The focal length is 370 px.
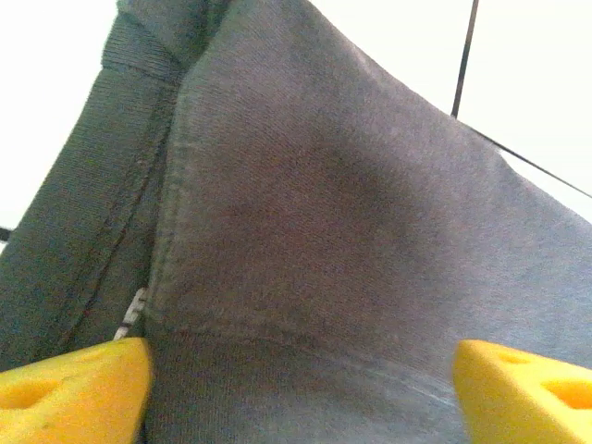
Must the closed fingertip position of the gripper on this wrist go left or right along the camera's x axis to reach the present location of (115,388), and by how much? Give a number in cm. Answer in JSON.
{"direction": "left", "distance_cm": 4.0}

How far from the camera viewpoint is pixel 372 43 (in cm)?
14.8

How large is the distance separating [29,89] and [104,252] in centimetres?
5.1

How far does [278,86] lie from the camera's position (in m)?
0.113

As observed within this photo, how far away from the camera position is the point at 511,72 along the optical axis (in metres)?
0.176

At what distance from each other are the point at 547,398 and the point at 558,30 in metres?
0.210

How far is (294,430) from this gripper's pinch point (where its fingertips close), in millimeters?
33

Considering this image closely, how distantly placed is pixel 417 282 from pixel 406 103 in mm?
68

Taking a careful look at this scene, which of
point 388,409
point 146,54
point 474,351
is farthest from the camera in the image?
point 388,409

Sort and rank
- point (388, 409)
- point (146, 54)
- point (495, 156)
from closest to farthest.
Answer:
point (146, 54), point (388, 409), point (495, 156)

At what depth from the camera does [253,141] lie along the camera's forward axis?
0.360 feet

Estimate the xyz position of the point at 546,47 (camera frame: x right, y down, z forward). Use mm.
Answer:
(131, -92, 188)

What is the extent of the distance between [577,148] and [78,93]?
0.223 metres

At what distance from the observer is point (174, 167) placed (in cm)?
10.2

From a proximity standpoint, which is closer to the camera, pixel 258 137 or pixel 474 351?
pixel 474 351

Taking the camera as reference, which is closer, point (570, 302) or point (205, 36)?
point (205, 36)

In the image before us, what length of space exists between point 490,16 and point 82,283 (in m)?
0.208

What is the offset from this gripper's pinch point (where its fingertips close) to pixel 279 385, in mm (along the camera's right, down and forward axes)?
(-6, 16, 19)

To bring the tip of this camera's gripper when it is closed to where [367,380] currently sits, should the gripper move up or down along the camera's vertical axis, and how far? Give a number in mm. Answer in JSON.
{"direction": "down", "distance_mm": 21}

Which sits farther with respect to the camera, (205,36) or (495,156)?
(495,156)

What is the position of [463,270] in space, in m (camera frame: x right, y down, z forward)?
(0.069, 0.019, 0.148)

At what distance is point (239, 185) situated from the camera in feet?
0.359

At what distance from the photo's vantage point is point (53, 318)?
92 millimetres

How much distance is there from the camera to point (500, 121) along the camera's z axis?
6.62 inches

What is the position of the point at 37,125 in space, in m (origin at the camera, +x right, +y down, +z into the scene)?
(-0.072, -0.028, 0.101)

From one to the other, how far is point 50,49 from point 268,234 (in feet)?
0.273

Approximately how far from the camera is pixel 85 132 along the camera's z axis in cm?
10.0
